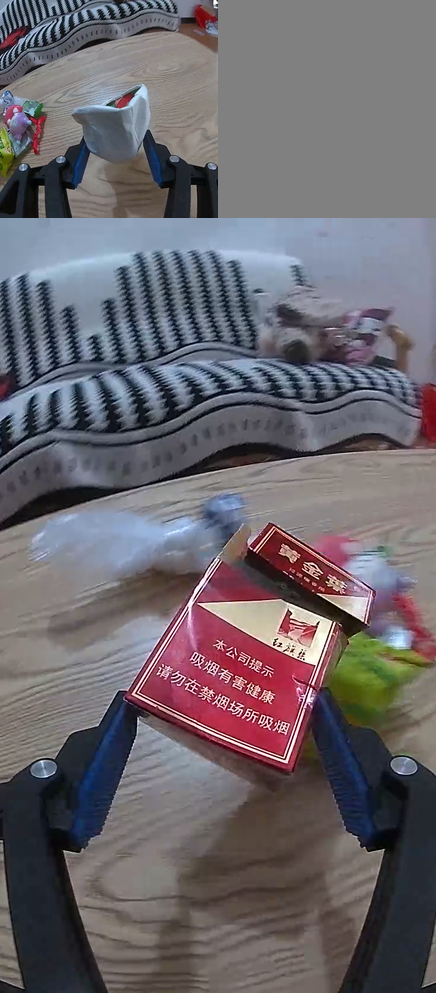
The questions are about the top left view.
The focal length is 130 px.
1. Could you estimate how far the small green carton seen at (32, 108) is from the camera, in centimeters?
Somewhere near 25.8 cm.
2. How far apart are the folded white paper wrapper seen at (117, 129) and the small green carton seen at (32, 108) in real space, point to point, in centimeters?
Looks like 25.8 cm.
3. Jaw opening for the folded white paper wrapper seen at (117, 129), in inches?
About 2.2 in.
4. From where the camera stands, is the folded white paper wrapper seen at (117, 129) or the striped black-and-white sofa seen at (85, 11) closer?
Should be the folded white paper wrapper.
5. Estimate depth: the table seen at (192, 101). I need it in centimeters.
21.9 cm or so.
